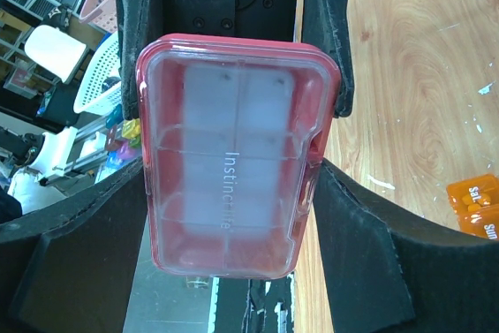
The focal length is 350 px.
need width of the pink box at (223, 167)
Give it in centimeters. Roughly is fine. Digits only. 6
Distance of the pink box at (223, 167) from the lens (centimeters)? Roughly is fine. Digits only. 13
